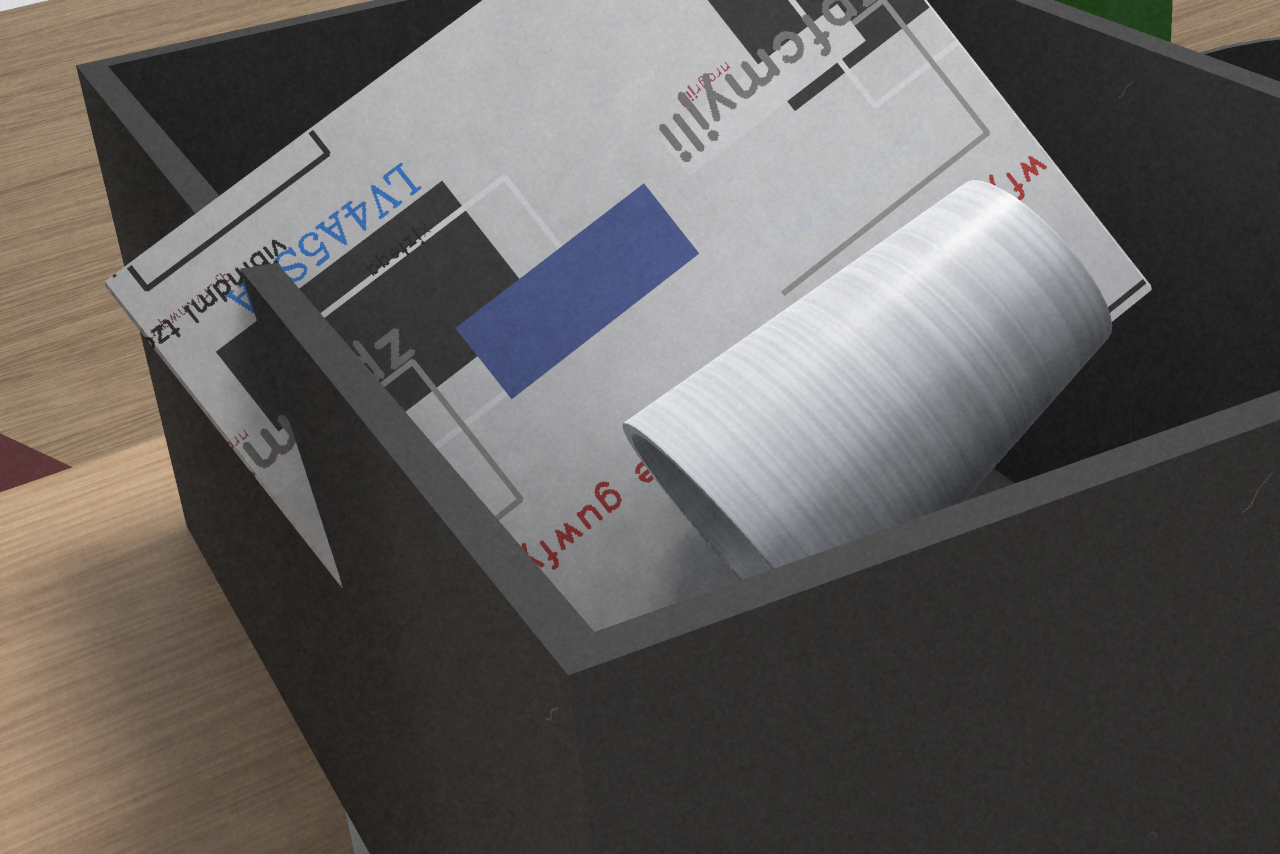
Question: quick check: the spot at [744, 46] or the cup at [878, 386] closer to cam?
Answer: the cup at [878, 386]

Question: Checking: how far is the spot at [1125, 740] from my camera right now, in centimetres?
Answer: around 36.1 centimeters

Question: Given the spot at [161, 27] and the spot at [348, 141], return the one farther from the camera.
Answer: the spot at [161, 27]

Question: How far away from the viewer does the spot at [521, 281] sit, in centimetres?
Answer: around 45.3 centimeters

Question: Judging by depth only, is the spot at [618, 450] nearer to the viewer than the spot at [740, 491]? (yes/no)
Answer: no

